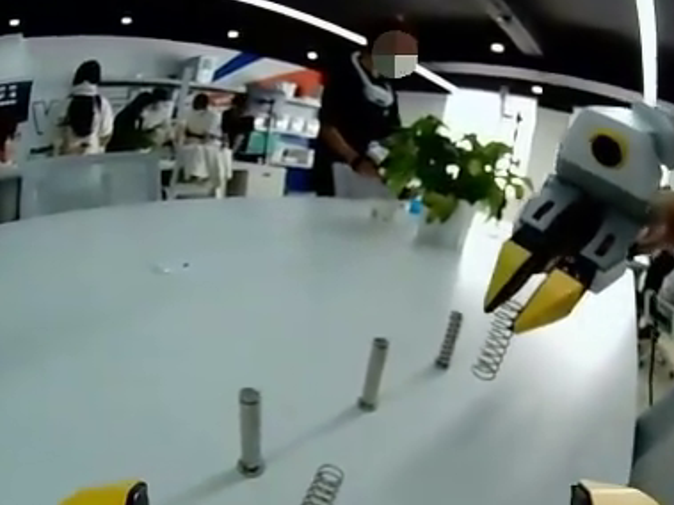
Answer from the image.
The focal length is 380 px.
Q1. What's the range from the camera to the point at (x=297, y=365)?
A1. 31.8 centimetres.

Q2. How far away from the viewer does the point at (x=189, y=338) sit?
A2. 33.3 centimetres.

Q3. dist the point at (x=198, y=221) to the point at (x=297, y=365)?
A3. 63.1 centimetres.

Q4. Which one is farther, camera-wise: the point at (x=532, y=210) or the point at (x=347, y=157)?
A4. The point at (x=347, y=157).

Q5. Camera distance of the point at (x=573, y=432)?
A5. 25.9 centimetres.

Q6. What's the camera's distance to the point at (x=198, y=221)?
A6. 84.8 centimetres.

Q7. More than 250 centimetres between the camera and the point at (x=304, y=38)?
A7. Yep.

